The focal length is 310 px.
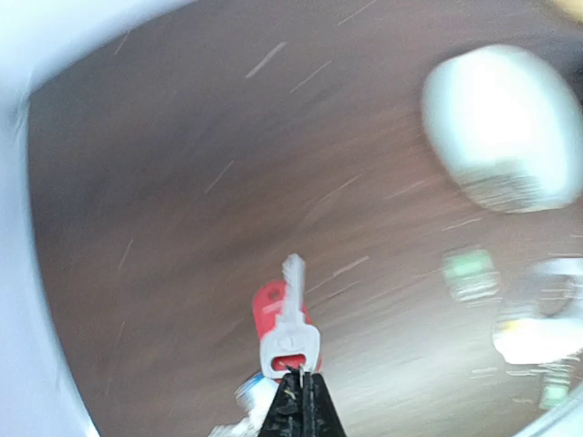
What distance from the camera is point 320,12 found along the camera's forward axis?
0.342 m

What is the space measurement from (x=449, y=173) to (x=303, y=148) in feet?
0.520

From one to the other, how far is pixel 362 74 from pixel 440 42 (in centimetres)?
13.2

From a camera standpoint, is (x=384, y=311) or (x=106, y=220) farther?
(x=106, y=220)

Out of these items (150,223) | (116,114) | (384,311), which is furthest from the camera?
(116,114)

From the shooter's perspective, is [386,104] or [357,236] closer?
[357,236]

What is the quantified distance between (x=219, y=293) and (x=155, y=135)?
192 millimetres

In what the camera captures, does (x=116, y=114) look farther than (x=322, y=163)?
Yes

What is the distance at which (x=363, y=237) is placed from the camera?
0.292m

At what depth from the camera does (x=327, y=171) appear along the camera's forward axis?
305mm

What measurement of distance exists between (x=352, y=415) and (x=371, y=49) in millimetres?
413

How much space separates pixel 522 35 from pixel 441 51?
0.186 metres

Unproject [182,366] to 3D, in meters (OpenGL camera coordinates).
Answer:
(-0.114, -0.152, -0.279)

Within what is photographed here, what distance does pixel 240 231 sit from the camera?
299 mm

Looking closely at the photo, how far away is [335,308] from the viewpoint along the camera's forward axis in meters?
0.283

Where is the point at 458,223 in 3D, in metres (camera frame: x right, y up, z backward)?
(0.175, -0.005, -0.290)

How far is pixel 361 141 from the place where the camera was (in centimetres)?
30.9

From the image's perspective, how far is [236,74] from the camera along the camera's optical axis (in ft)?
1.082

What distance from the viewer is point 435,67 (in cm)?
32.0

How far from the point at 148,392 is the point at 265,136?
308 mm

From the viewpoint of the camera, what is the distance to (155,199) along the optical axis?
30.9cm

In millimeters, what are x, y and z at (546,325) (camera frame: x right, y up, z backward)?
(304, -125, -263)

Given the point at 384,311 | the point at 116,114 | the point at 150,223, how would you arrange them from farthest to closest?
the point at 116,114 → the point at 150,223 → the point at 384,311
